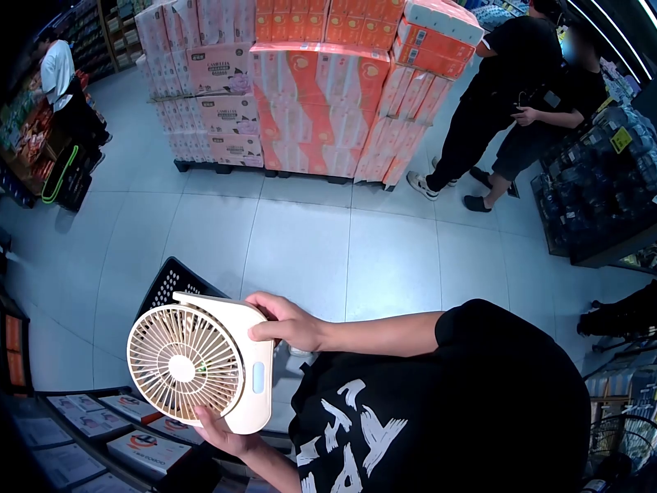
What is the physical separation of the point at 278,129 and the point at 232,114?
0.942 ft

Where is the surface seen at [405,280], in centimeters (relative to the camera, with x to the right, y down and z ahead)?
(47.9, 21.2, 153.0)

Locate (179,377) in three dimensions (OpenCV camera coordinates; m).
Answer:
(-0.198, 0.163, 0.252)

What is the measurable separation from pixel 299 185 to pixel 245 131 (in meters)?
0.563

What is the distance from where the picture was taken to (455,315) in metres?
0.316

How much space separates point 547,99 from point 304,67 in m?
1.363

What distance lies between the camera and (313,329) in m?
0.307

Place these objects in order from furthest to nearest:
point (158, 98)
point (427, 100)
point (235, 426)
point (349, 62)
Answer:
point (158, 98) → point (427, 100) → point (349, 62) → point (235, 426)

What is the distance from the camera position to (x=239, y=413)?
0.276 metres

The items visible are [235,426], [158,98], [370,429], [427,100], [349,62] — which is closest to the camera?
[370,429]

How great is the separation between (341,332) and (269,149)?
1343 millimetres

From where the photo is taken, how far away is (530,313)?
155.1 cm

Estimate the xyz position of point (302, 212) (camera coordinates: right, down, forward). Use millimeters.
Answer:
(-171, -218, 1631)

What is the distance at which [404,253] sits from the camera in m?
1.585

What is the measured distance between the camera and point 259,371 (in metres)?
0.294

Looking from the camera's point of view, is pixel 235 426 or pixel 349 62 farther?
pixel 349 62

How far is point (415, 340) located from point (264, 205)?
4.838 feet

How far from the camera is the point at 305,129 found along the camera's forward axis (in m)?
1.240

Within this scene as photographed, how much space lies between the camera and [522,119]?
0.850 metres

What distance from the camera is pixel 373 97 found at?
99.2 centimetres

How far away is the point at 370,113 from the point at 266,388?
1.195 m

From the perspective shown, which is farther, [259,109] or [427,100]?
[259,109]

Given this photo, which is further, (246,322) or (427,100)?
(427,100)
